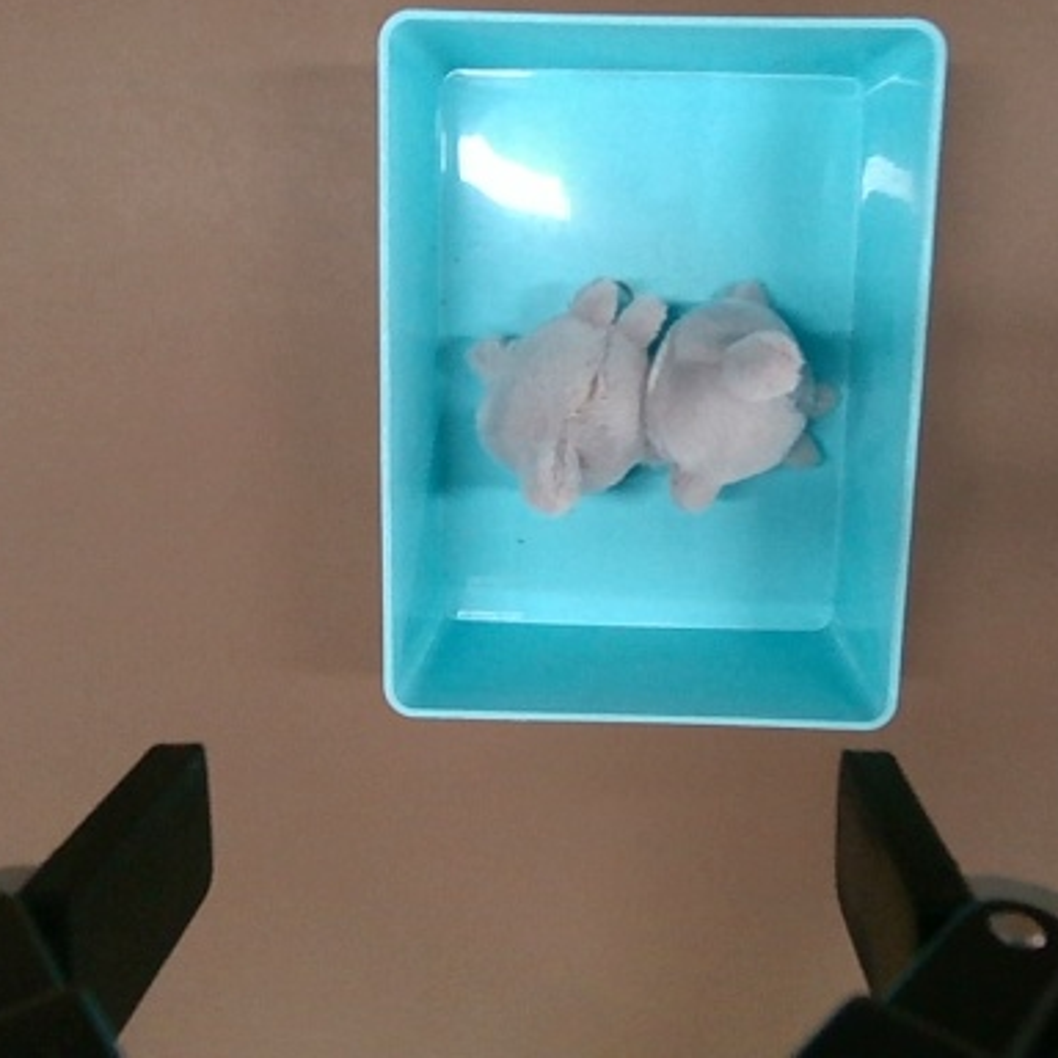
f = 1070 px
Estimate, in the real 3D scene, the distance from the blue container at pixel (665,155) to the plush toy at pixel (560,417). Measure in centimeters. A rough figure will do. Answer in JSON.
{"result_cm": 15}
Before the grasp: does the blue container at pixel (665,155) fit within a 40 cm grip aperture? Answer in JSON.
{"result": true}
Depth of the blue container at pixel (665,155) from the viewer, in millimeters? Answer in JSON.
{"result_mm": 558}
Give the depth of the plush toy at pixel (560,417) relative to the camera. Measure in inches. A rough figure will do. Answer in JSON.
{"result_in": 20}
